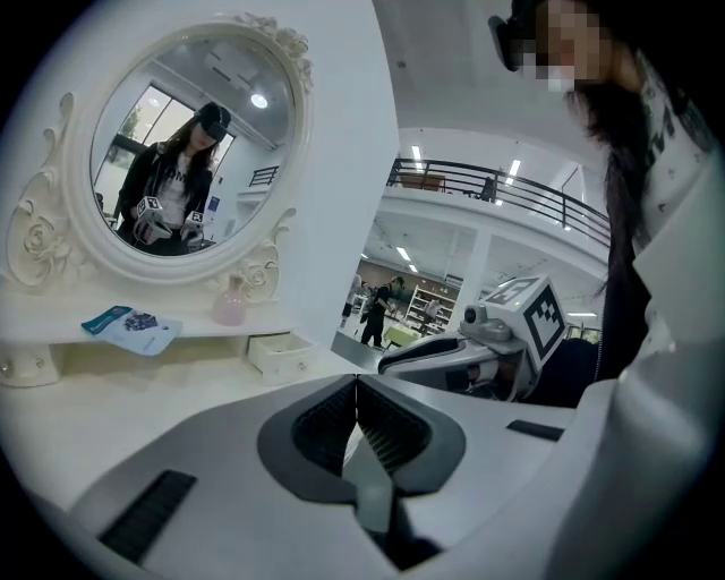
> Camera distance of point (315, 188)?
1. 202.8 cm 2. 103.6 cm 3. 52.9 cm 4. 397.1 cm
3
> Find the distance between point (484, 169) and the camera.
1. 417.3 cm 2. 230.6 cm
2
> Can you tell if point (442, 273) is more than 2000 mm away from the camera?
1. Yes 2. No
1
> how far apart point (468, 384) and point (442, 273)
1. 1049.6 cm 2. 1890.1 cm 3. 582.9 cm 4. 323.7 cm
3
